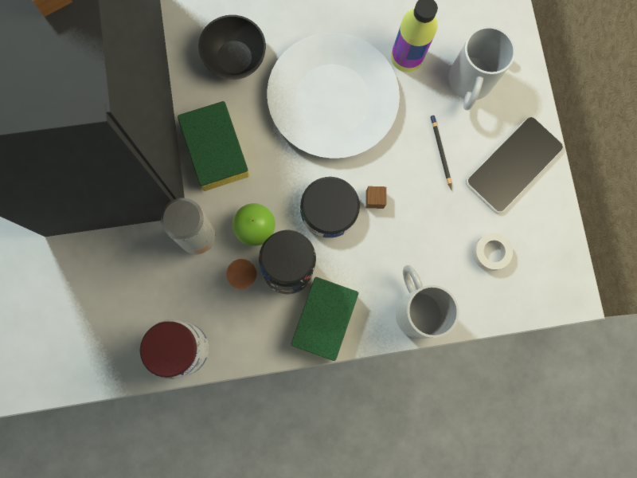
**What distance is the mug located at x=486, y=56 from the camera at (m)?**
0.962 m

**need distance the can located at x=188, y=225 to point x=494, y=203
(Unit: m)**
0.450 m

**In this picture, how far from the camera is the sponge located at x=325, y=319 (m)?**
0.864 m

